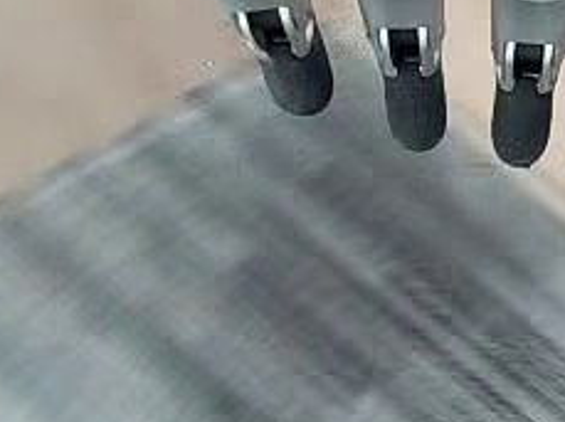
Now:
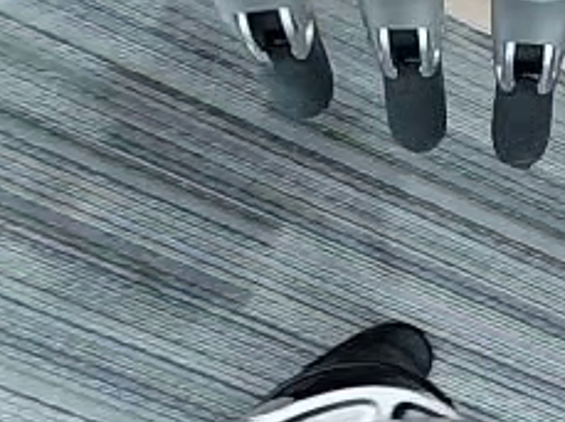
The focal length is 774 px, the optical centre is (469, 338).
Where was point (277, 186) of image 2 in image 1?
[372, 353]
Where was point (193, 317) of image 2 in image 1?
out of view
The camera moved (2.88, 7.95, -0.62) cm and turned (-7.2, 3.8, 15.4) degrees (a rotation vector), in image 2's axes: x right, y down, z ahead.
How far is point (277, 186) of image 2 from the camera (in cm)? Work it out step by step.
In image 1: (372, 353)
Lens distortion: small
Corrected for the turn = (372, 353) rotated by (7.2, -3.8, -15.4) degrees = (314, 289)
Parallax in y = 289 - 186 = 103 px
Pixels from centre = 289 - 338 = -49 px
Depth = (focal length * move down - pixels from centre * move ahead) / parallax = (774 * 7.95 - (-49) * (-0.62)) / 103 = (6153.3 - 30.38) / 103 = 6122.92 / 103 = 59.4 cm
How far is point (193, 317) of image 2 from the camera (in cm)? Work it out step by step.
In image 1: out of view, so can't triangulate
Estimated depth ≈ 58.2 cm
